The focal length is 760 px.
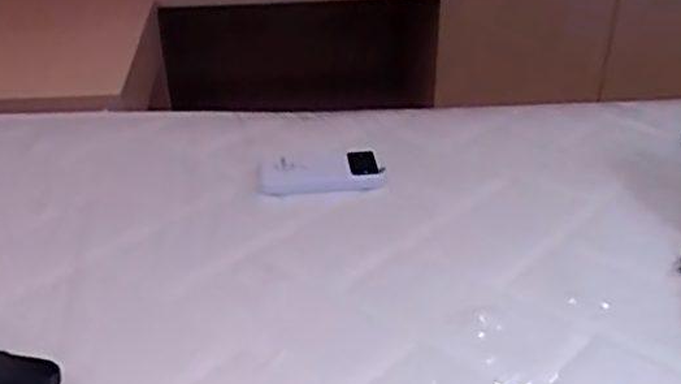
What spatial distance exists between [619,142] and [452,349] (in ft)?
1.712

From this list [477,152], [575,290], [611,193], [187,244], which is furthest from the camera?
[477,152]

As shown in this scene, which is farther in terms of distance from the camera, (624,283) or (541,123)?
(541,123)

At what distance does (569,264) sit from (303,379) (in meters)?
0.318

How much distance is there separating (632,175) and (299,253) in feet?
1.469

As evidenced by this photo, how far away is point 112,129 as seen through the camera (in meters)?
1.107

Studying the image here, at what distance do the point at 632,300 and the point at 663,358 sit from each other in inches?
3.31

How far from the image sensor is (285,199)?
89.1 centimetres

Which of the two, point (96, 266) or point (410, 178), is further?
point (410, 178)

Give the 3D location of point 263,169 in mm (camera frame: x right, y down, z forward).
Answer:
(-96, -27, 943)

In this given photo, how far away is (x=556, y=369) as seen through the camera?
2.050 ft

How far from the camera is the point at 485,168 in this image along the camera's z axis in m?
0.969

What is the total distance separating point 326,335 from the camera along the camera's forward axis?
0.676 metres

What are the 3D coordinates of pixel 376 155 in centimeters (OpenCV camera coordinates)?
(4.5, -4.6, 95.5)

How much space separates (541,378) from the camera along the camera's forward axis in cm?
60.9

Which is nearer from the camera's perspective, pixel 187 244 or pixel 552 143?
pixel 187 244

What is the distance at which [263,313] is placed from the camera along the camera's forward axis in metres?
0.699

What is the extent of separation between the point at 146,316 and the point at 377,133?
46.2cm

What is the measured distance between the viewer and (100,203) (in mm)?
904

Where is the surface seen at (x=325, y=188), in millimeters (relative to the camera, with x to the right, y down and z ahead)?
(-18, -5, 910)

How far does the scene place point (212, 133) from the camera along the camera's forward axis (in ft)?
3.522

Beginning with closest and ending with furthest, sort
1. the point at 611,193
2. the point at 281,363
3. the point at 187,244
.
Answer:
the point at 281,363 → the point at 187,244 → the point at 611,193

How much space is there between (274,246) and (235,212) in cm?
9.6
